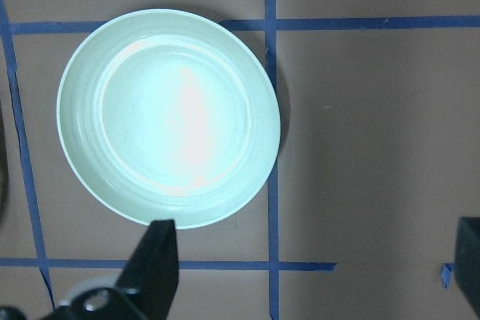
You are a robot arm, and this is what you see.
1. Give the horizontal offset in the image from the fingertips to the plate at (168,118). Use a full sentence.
I need to move sideways to line up with the plate at (168,118), and the move is 12 cm to the left.
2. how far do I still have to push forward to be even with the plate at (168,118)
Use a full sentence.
The axial distance from the jaws to the plate at (168,118) is 26 cm.
